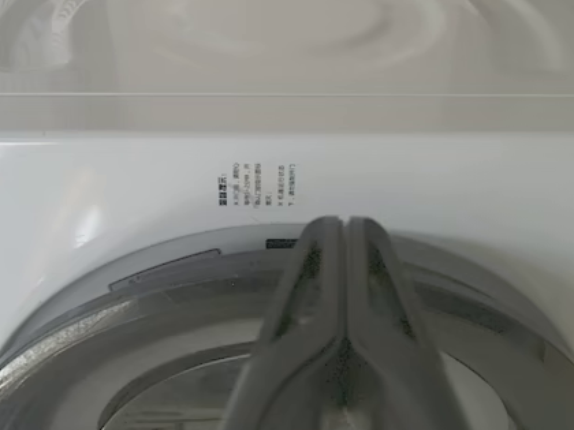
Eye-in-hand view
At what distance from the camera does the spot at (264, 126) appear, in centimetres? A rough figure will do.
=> 37 centimeters
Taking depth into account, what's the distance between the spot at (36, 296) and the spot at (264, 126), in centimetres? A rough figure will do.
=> 18 centimeters
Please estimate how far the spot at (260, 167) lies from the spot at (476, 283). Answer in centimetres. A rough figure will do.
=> 14 centimeters
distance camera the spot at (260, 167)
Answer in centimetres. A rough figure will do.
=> 37 centimeters
